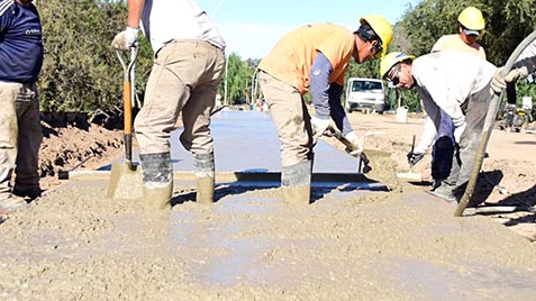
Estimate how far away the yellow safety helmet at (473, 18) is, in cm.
663.3
